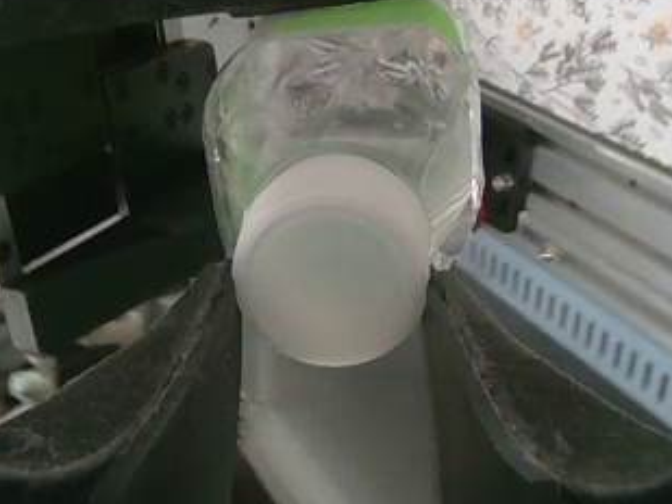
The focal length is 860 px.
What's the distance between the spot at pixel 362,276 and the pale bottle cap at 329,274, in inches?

Around 0.2 inches.

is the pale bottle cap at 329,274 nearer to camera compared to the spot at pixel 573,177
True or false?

True

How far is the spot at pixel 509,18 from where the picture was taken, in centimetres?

It's 49.7 centimetres away.

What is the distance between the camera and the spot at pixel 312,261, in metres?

Estimated at 0.140 metres.

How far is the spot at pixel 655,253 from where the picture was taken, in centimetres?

Depth: 44.1 centimetres.

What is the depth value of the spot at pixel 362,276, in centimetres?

The depth is 14.0 centimetres.

